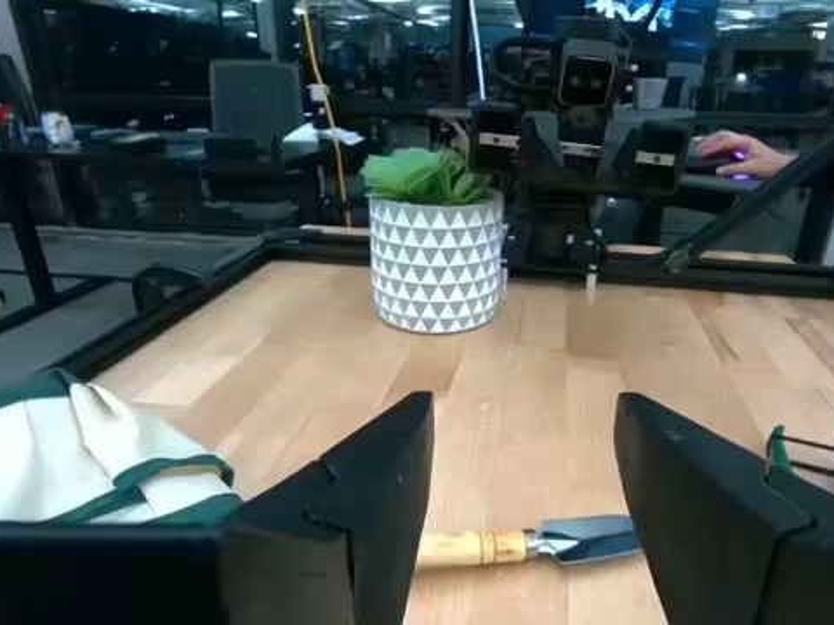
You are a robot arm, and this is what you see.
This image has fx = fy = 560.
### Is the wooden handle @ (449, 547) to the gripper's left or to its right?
left

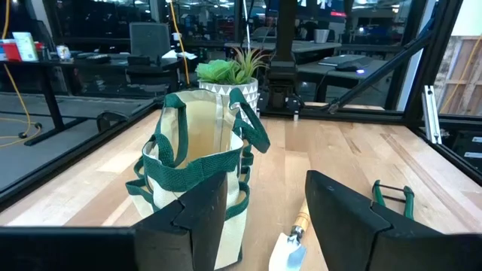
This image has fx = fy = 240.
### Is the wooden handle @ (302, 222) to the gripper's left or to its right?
right

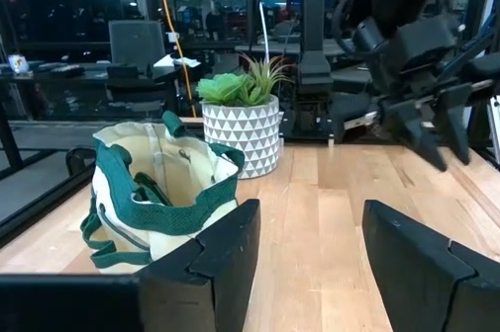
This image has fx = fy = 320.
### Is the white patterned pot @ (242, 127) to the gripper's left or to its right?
left

